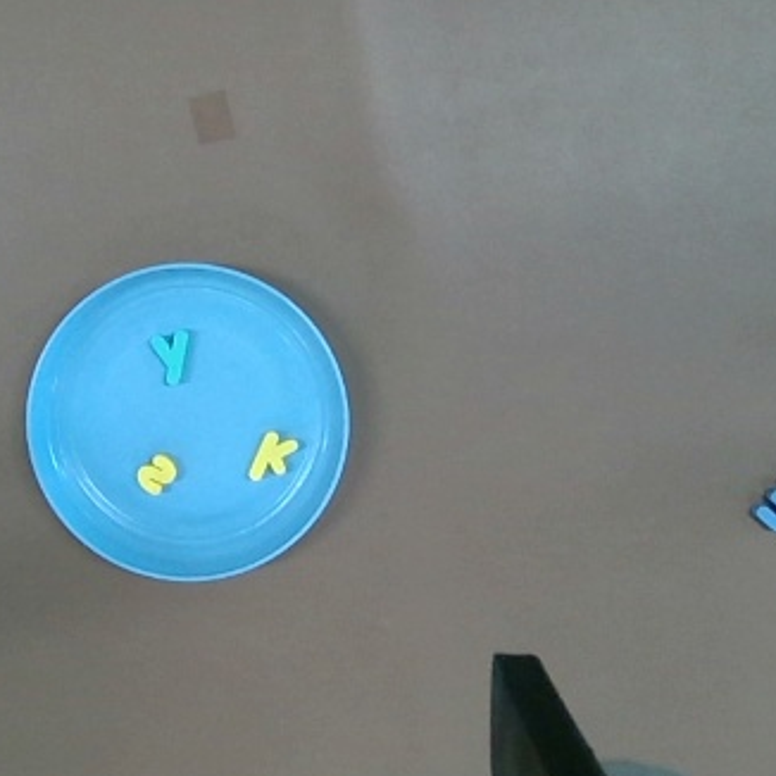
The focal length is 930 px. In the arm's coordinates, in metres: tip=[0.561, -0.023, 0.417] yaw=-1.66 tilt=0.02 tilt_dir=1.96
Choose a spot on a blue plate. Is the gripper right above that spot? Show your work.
Blue plate: pixel (148, 434)
Going straight down, the gripper lands at: (275, 362)
Offset right in the image ≈ -0.080 m
Offset up in the image ≈ -0.044 m
Image right, in the arm's axes = (cos(yaw), sin(yaw)) = (cos(-1.66), sin(-1.66)) = (-0.089, -0.996)
Image up, in the arm's axes = (-sin(yaw), cos(yaw)) = (0.996, -0.089)
Move = offset right × image right + offset up × image up = -0.080 × (-0.089, -0.996) + (-0.044) × (0.996, -0.089) = (-0.037, 0.084) m
Goal = tip + move = (0.561, -0.023) + (-0.037, 0.084) = (0.524, 0.061) m
Length of the move = √((-0.037)² + 0.084²) = 0.092 m
Lined up (within 0.02 m)? 0.092 ≥ 0.02, so no
